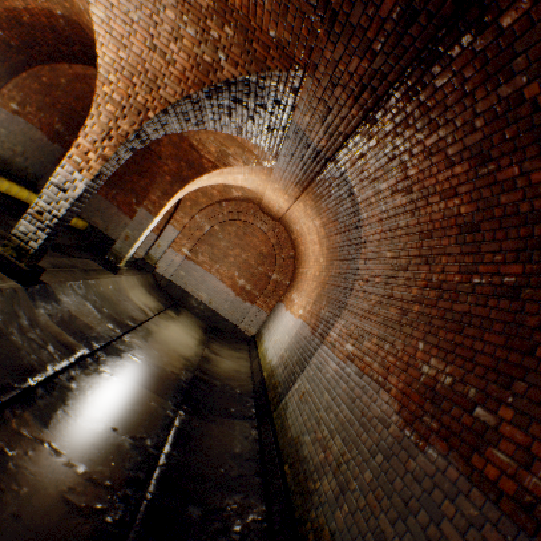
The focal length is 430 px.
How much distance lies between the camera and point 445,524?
2.64 metres

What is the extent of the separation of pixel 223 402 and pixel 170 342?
119 inches

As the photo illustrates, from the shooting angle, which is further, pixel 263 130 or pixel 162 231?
pixel 162 231

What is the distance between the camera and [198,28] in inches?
213

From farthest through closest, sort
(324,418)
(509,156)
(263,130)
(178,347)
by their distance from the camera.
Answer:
(178,347) → (263,130) → (324,418) → (509,156)

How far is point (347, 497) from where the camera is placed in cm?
385

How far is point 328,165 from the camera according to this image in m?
7.27

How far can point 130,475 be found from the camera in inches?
186

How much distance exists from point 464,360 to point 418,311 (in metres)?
1.27

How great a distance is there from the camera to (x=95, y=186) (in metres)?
6.81

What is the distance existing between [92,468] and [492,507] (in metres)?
3.77

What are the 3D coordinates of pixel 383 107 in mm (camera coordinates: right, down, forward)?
(1222, -1758, 4537)

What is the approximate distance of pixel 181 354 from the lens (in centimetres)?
1044

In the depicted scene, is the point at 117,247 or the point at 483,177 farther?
the point at 117,247

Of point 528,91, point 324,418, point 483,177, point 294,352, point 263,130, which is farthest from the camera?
point 294,352

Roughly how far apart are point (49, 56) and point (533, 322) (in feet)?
41.6

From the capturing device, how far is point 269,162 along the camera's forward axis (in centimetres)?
978

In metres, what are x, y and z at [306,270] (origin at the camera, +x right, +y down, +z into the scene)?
(1.14, 0.01, 13.25)

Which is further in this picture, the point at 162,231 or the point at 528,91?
the point at 162,231

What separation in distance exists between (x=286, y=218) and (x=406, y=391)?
11003mm

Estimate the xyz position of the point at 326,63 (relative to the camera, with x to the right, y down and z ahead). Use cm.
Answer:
(58, -211, 434)

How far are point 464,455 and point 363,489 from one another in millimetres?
1200

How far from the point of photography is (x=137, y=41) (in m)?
5.94
